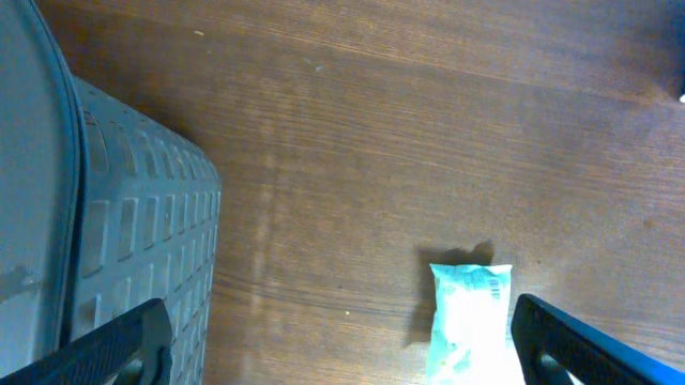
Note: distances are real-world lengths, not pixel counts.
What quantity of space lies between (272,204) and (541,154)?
28.9 cm

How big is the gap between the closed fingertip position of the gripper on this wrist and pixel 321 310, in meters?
0.29

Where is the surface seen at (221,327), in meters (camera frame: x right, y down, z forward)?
(-0.132, 0.144, 0.369)

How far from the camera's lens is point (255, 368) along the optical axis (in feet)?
1.22

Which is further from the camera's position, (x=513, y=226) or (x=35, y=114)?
(x=513, y=226)

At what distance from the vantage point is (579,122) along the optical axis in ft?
1.20

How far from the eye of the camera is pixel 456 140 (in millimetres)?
365

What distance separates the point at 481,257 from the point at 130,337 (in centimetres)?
35.3

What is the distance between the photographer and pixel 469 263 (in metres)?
0.37

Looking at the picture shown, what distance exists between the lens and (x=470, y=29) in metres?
0.36

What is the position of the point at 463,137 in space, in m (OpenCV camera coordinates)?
(0.126, -0.058, 0.365)

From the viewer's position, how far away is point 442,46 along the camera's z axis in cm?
36.2

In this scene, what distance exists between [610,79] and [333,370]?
0.43 m

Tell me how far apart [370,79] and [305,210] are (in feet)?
0.50

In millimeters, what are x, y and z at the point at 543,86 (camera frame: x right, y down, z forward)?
(210, -113, 365)

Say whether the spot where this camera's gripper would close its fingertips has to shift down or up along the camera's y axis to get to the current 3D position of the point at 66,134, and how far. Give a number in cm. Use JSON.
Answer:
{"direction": "up", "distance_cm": 4.8}

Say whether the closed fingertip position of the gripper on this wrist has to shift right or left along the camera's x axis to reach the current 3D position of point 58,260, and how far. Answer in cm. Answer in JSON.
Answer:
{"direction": "left", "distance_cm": 6.9}

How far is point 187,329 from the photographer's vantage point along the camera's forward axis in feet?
0.86

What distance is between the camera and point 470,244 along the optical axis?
0.37 metres

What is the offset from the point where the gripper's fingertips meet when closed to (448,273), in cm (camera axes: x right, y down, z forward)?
(10.5, 4.7, 25.1)

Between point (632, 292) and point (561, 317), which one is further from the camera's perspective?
point (632, 292)

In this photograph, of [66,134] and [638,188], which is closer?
[66,134]

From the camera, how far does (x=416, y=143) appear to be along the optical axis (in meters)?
0.36

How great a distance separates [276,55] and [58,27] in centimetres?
22.9

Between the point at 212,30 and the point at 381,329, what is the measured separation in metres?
0.36
